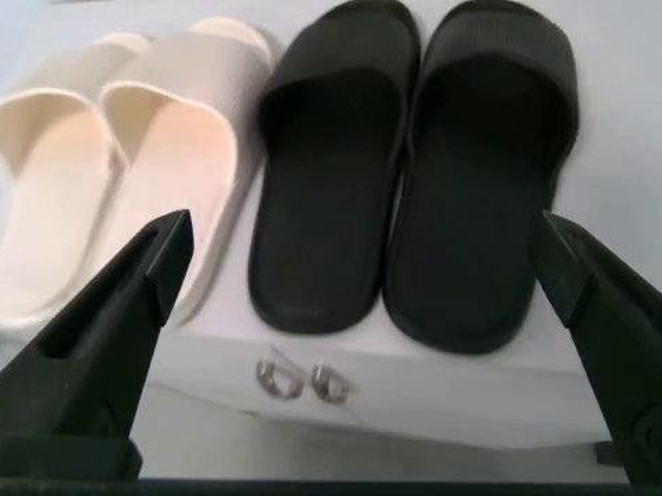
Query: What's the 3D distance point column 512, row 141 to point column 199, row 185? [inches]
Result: 8.0 inches.
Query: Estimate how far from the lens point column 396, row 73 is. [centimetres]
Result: 27.9 centimetres.
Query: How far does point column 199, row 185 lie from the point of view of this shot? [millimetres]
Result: 300 millimetres.
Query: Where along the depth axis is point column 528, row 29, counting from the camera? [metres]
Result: 0.269 metres.
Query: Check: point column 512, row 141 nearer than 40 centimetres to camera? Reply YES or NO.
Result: YES.
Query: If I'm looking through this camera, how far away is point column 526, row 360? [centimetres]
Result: 25.1 centimetres.
